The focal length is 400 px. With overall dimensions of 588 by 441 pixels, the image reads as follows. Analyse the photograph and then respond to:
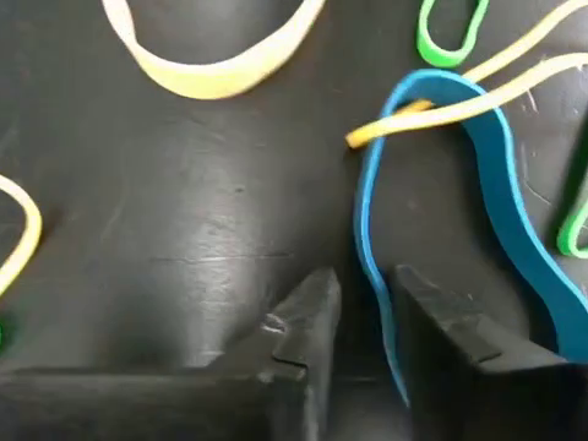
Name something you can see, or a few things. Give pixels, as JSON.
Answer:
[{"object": "yellow band", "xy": [479, 104]}, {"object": "blue rubber band", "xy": [499, 184]}]

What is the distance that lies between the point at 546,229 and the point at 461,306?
0.057 m

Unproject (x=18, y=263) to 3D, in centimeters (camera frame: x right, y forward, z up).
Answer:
(-7.1, 10.9, -1.1)

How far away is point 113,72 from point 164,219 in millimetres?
46

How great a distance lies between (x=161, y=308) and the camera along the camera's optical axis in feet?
0.356

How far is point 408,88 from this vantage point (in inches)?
4.20

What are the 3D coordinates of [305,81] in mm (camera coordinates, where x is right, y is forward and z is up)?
(4, 118, 41)

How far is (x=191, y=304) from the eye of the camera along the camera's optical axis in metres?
0.109

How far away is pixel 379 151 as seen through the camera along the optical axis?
0.361 feet

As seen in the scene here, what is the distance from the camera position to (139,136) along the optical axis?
0.379ft

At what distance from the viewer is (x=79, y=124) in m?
0.116

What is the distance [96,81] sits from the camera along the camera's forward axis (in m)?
0.118

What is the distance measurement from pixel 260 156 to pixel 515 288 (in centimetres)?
8.2

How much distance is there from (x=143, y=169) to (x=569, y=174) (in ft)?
0.411

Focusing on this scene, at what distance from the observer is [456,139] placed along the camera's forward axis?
0.116 metres
